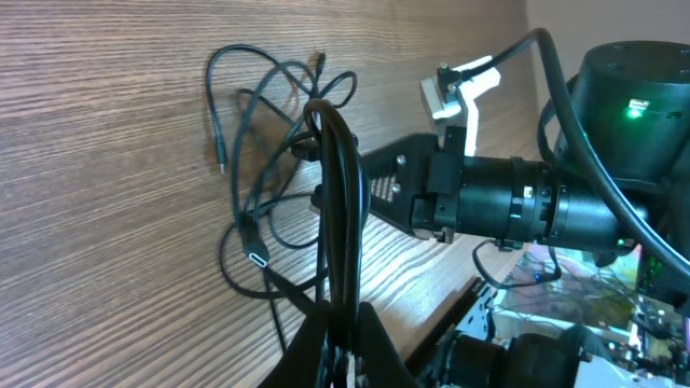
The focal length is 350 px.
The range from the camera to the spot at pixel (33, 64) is 190 millimetres.
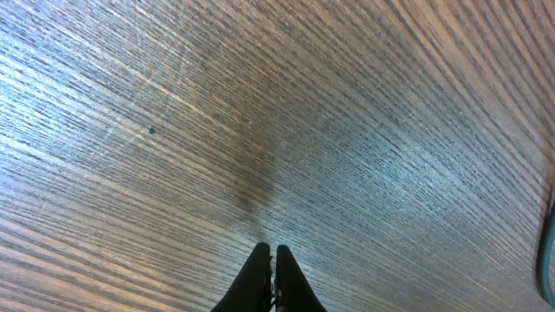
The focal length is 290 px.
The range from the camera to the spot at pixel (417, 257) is 133 millimetres.
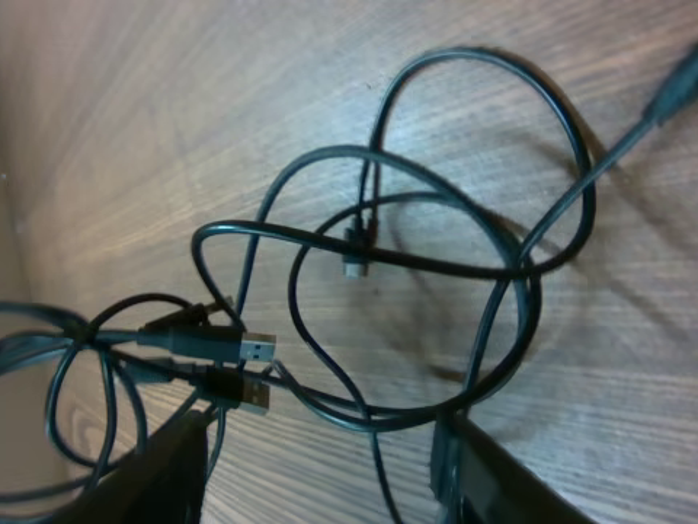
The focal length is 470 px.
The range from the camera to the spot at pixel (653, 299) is 138 millimetres.
